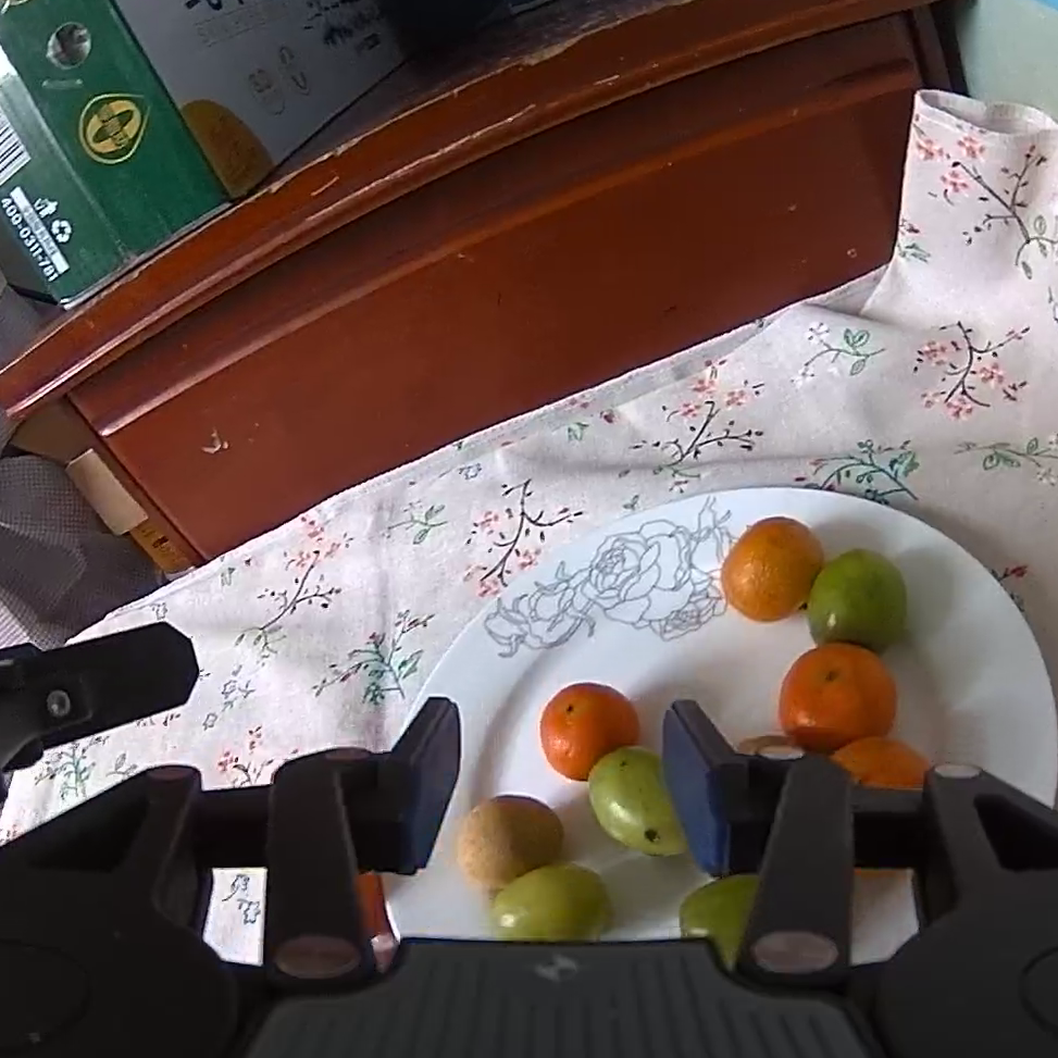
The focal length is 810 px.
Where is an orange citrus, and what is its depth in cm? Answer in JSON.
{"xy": [771, 568], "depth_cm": 23.8}
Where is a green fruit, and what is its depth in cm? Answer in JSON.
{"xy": [855, 599], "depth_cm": 21.9}
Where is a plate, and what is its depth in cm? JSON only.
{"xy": [987, 700], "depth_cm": 19.7}
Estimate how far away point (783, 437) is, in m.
0.324
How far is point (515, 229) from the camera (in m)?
0.324
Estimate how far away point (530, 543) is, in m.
0.336
